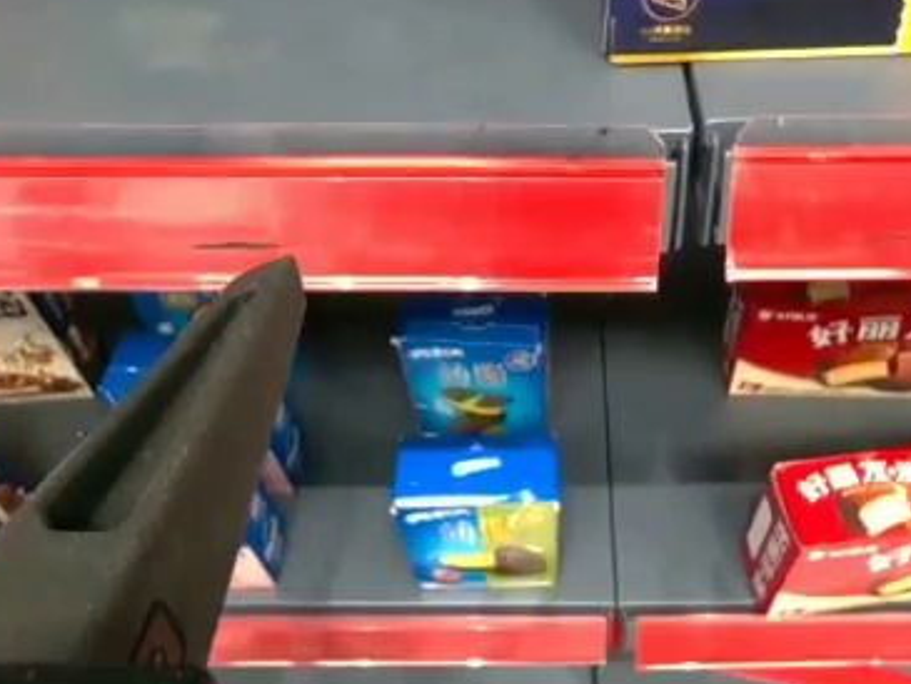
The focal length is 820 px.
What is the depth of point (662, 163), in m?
0.23
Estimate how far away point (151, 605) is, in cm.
7.6
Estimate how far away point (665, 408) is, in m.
0.65
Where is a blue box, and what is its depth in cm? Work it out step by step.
Location: (475, 338)
Edges: (403, 366), (545, 366)
Size in the image = 545 - 403 = 142 px
True size: about 9.8 cm
Depth = focal length * true size / size in the image = 820 * 9.8 / 142 = 56.6 cm
